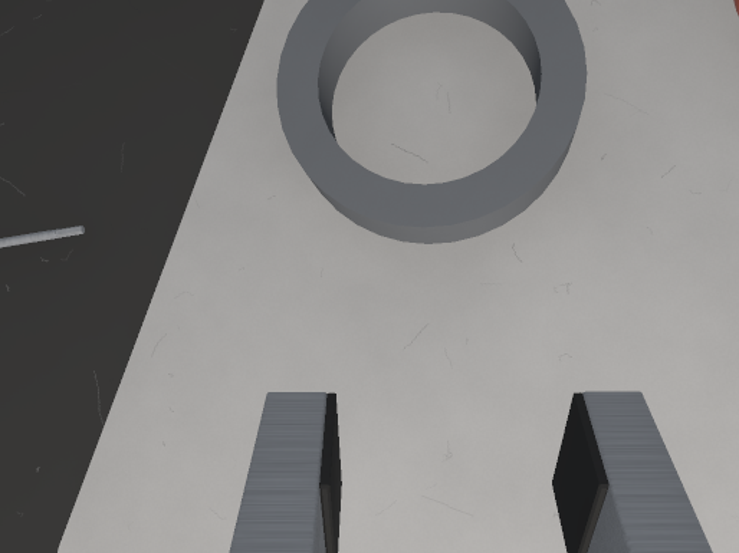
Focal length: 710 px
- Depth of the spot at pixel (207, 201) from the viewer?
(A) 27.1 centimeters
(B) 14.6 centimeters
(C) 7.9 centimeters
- A
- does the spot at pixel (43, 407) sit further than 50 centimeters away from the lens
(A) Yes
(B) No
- B
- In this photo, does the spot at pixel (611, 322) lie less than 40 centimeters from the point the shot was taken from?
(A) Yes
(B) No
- A
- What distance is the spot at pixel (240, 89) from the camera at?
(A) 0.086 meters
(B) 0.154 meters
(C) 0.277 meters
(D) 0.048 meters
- C
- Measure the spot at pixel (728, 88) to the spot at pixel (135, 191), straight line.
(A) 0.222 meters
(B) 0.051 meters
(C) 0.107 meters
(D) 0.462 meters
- A
